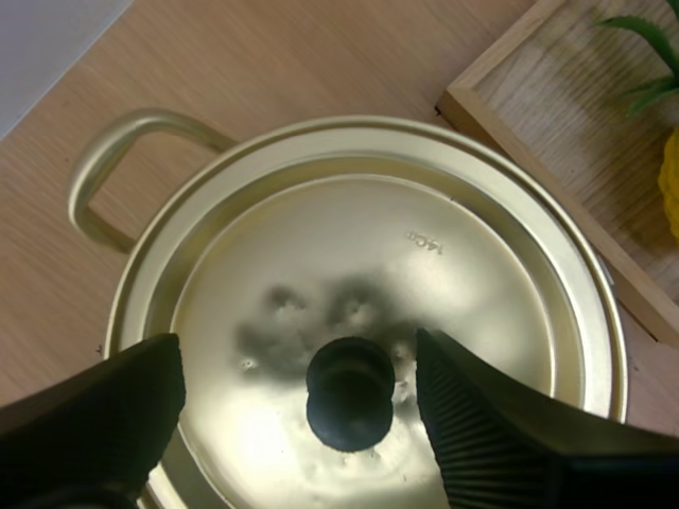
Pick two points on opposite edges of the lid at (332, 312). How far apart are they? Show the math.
Physical size: about 16.6 cm
Edge pixels: (114, 312), (615, 312)
Size in the image = 615 - 114 = 501 px
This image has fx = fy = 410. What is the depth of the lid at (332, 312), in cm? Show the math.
Depth = focal length * physical size / size in the image = 410 * 16.6 / 501 = 13.6 cm
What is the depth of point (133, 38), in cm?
21.2
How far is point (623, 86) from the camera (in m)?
0.192
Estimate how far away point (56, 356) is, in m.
0.219
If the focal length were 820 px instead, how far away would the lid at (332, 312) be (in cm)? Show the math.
Depth = focal length * physical size / size in the image = 820 * 16.6 / 501 = 27.2 cm
